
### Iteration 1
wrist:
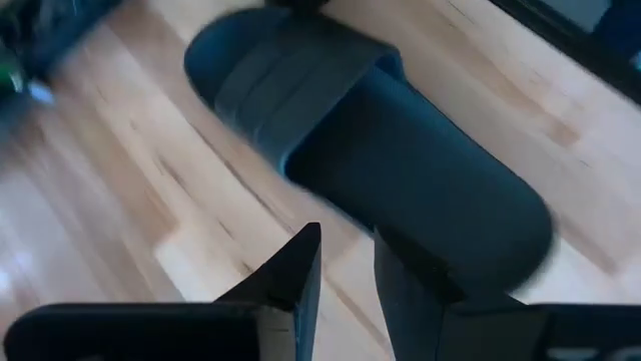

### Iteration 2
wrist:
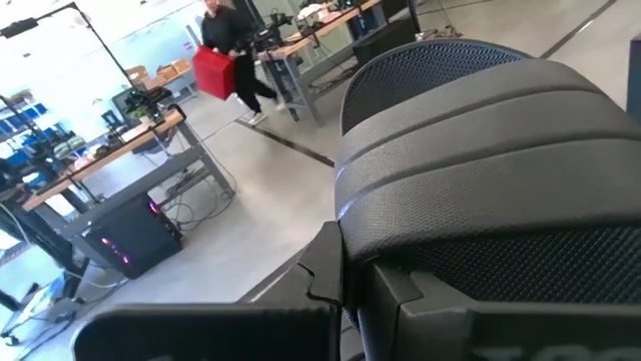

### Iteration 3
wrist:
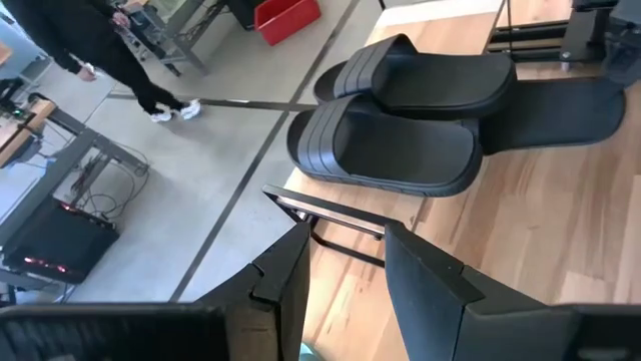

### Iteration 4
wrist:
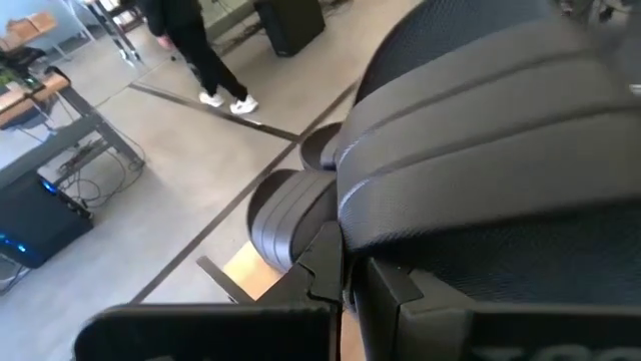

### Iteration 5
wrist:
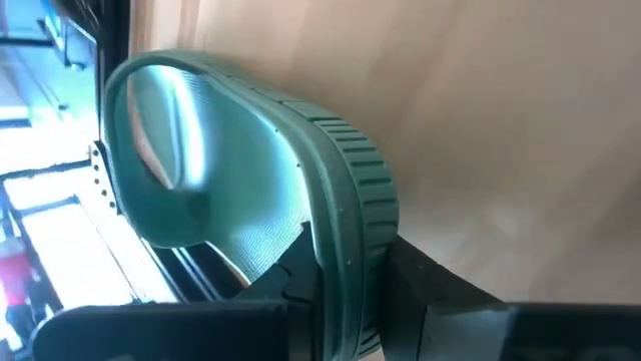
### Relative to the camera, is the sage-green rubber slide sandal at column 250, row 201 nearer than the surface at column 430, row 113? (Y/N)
N

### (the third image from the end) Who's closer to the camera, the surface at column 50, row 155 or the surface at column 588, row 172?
The closer one is the surface at column 588, row 172.

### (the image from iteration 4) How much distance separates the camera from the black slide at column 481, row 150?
About 8.1 cm from the camera.

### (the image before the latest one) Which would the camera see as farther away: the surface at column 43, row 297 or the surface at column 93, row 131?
That would be the surface at column 93, row 131.

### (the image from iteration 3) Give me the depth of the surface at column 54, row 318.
I'd say 3.4 cm.

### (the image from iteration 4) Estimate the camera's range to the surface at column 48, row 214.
Looks like 213.2 cm.

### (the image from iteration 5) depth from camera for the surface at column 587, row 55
The surface at column 587, row 55 sits about 9.6 cm away.

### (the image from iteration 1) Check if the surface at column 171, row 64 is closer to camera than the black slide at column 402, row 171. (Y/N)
N

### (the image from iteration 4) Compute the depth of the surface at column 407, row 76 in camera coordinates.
The depth is 10.5 cm.

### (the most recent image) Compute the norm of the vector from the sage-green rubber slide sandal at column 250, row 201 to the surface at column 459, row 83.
About 11.2 cm.

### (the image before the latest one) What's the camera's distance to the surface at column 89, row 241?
Roughly 222.6 cm.

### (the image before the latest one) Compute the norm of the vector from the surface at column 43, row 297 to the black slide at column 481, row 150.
I'd say 269.1 cm.

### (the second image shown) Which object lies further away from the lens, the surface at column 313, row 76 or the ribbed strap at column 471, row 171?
The surface at column 313, row 76 is more distant.

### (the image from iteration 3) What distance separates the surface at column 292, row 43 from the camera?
The surface at column 292, row 43 sits about 271.6 cm away.

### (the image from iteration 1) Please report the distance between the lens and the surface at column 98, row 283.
Depth: 25.3 cm.

